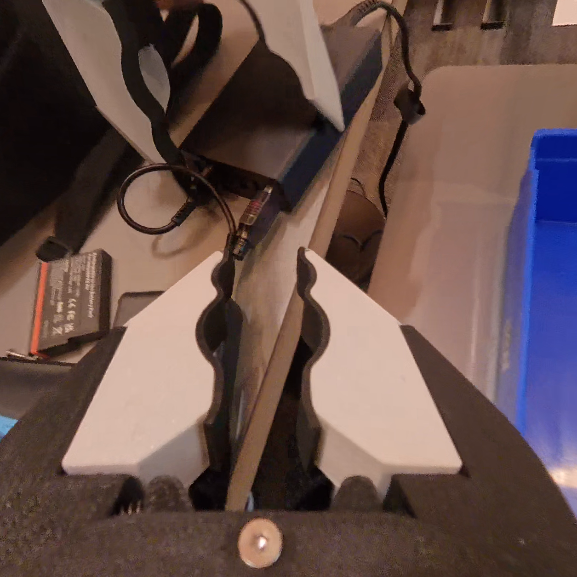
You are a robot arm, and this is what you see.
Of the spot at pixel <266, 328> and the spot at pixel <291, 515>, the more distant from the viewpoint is the spot at pixel <266, 328>.
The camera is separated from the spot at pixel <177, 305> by 0.099 metres.
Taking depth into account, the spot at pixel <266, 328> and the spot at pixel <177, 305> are 0.075 metres apart.
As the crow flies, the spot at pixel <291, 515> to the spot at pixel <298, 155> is 0.147 metres.
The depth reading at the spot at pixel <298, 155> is 0.167 metres.
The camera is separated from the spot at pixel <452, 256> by 0.370 metres.
